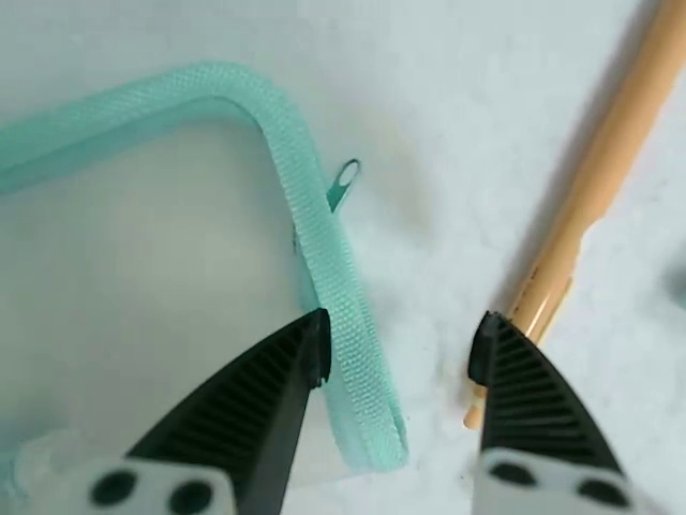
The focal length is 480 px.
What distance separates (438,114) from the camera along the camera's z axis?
0.144m

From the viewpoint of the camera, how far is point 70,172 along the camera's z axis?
0.151 meters

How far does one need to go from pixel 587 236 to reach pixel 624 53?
0.176 feet

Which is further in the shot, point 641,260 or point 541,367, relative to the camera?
point 641,260

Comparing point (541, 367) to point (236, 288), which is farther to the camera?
point (236, 288)

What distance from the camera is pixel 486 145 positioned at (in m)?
0.146

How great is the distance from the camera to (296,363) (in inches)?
4.31

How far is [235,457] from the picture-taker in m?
0.083

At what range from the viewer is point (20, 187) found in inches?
6.03

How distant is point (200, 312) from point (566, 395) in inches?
4.61

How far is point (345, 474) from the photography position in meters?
0.183

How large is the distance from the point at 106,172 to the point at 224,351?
0.069 m

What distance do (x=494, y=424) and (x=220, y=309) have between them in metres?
0.105

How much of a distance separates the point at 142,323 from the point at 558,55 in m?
0.156

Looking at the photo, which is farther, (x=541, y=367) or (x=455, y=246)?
(x=455, y=246)

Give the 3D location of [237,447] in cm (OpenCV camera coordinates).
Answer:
(-2.0, 3.3, 8.5)

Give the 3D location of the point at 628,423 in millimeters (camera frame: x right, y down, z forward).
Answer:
(98, 59, 173)

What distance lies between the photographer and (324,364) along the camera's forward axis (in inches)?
5.11

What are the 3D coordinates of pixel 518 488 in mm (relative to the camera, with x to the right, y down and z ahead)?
(25, 35, 73)

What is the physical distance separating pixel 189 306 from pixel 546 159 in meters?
0.124

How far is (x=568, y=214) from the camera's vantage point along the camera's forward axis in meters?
0.148
